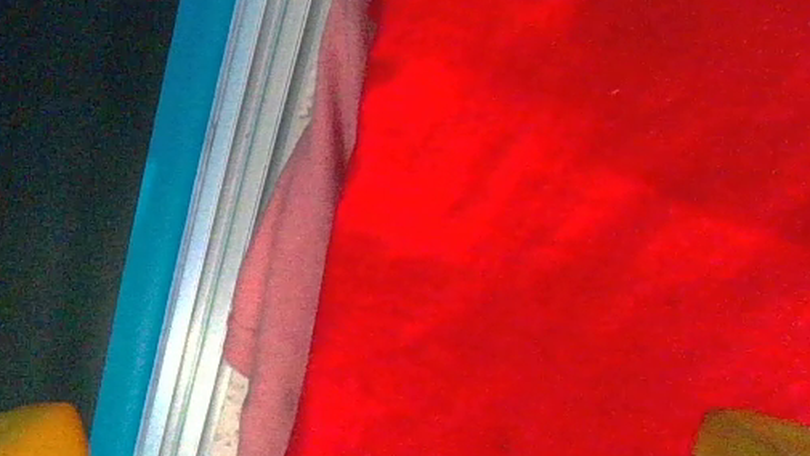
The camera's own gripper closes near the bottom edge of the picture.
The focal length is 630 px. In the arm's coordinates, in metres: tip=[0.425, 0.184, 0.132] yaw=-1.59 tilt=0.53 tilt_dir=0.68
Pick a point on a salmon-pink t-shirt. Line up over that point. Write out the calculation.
Salmon-pink t-shirt: at (284, 310)
Where the gripper would land: (502, 307)
Gap right in the picture ≈ -0.067 m
Gap up in the picture ≈ -0.005 m
Picture right, in the arm's axes = (cos(yaw), sin(yaw)) = (cos(-1.59), sin(-1.59)) = (-0.019, -1.000)
Picture up, in the arm's axes = (-sin(yaw), cos(yaw)) = (1.000, -0.019)
Move = gap right × picture right + gap up × picture up = -0.067 × (-0.019, -1.000) + (-0.005) × (1.000, -0.019) = (-0.004, 0.067) m
Goal = tip + move = (0.425, 0.184) + (-0.004, 0.067) = (0.421, 0.251) m
Distance to move = √((-0.004)² + 0.067²) = 0.067 m
Already lined up (within 0.02 m)? 0.067 ≥ 0.02, so no
